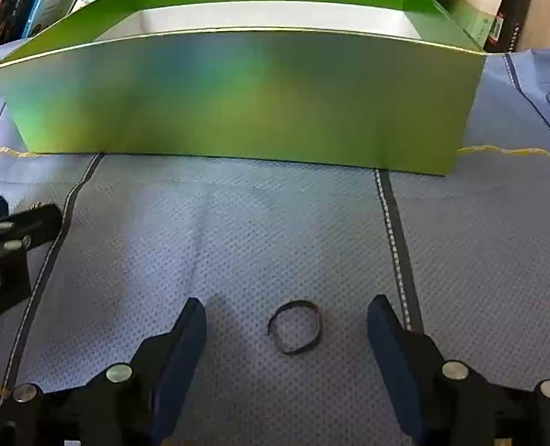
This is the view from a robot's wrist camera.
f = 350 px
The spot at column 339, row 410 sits 10 cm from the camera.
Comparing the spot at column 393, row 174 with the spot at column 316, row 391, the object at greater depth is the spot at column 393, row 174.
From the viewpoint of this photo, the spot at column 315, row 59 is 13 cm away.
